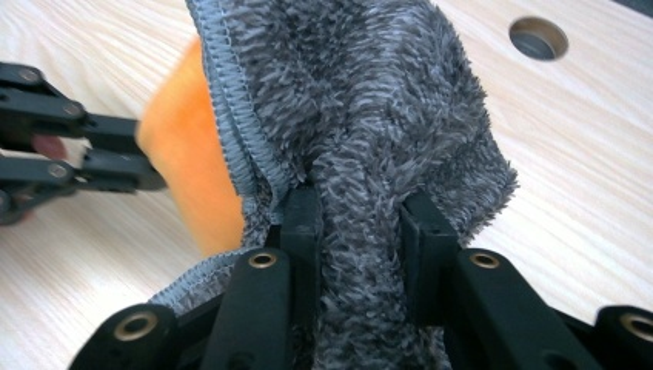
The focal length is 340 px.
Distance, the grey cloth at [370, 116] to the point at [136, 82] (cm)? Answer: About 23.5 centimeters.
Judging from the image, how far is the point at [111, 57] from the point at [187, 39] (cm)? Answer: About 5.9 centimeters.
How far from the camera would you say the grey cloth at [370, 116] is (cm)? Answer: About 8.7 centimeters.
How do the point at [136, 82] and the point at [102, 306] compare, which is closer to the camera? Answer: The point at [102, 306].
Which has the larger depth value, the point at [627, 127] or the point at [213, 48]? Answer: The point at [627, 127].
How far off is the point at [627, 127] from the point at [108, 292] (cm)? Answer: About 37.8 centimeters.
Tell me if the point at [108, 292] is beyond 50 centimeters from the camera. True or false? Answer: False.
